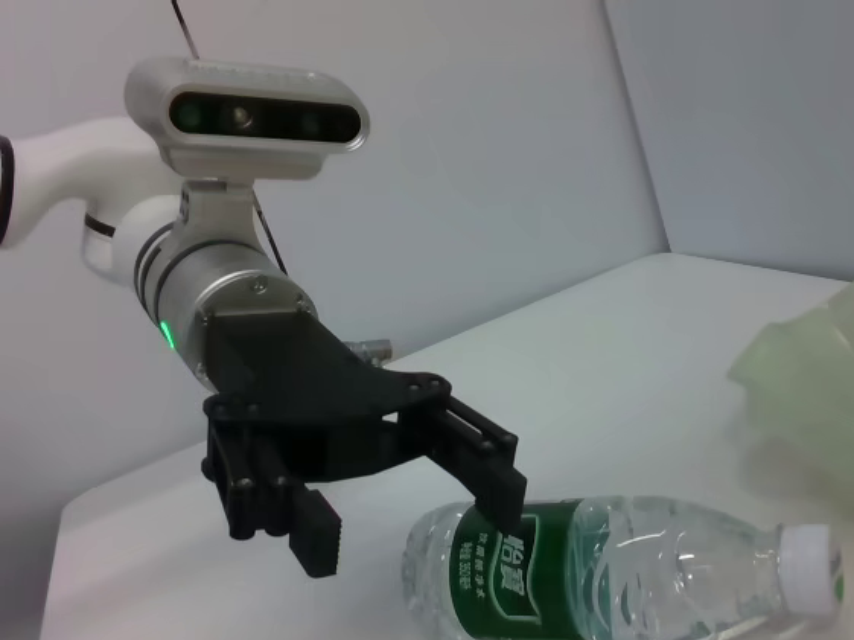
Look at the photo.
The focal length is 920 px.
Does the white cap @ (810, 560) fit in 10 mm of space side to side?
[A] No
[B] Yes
[A] No
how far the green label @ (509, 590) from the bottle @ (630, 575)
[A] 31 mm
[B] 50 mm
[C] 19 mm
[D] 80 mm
[B] 50 mm
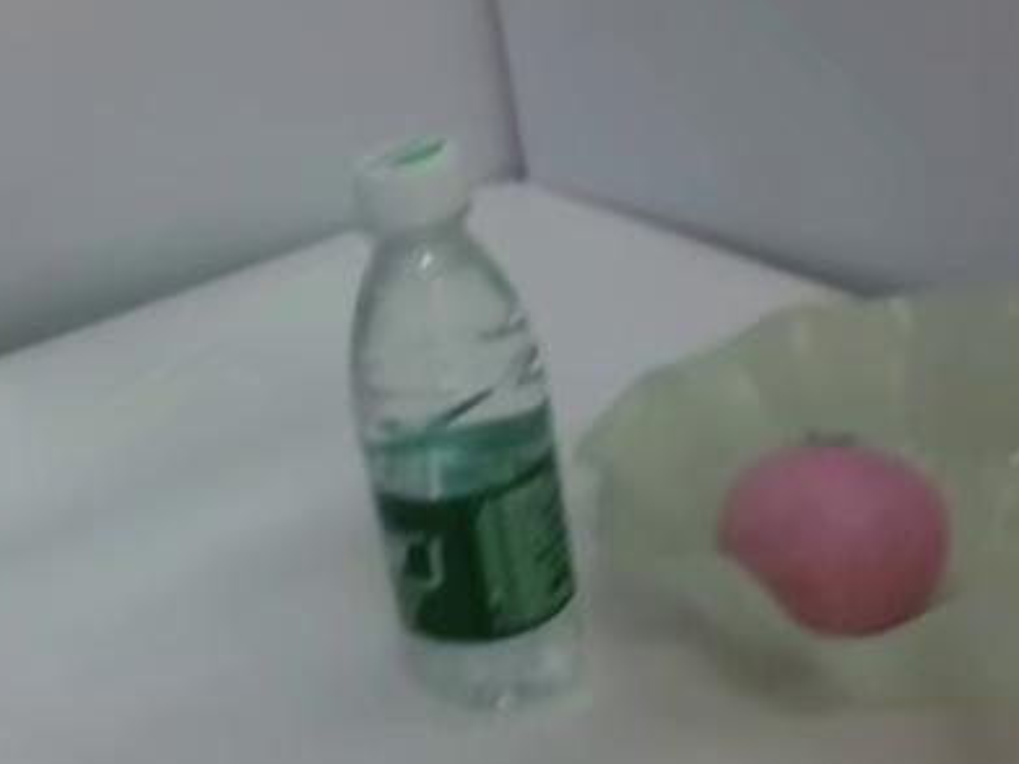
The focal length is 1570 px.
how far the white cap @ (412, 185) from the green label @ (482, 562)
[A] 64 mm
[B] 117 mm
[B] 117 mm
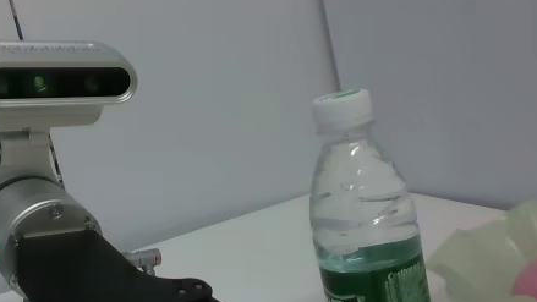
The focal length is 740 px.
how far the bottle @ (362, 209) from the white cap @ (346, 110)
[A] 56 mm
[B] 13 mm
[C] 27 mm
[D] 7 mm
[A] 56 mm
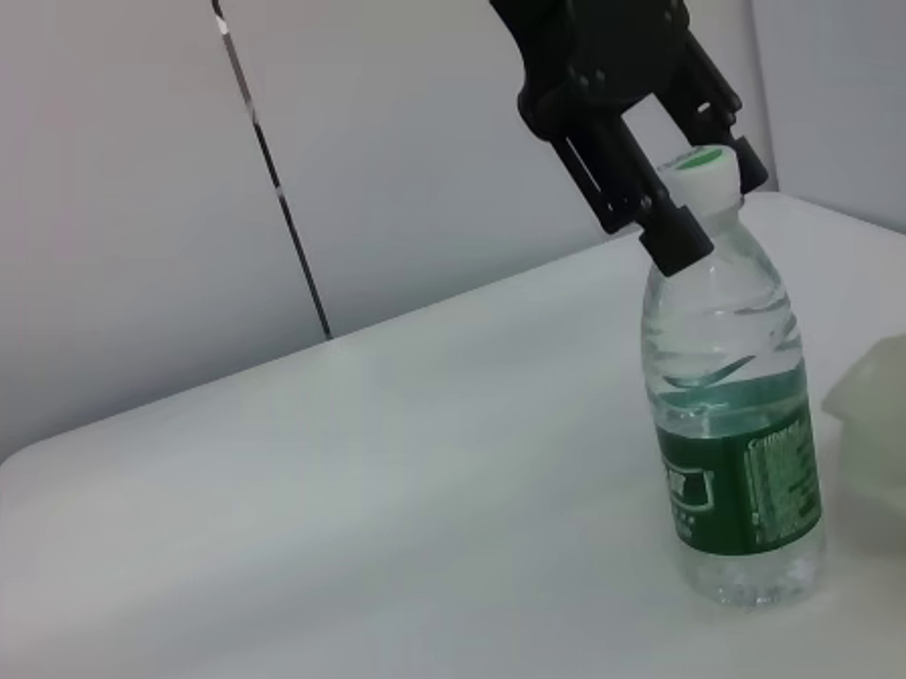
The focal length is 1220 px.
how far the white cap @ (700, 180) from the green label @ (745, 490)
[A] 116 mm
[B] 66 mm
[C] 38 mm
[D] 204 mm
[A] 116 mm
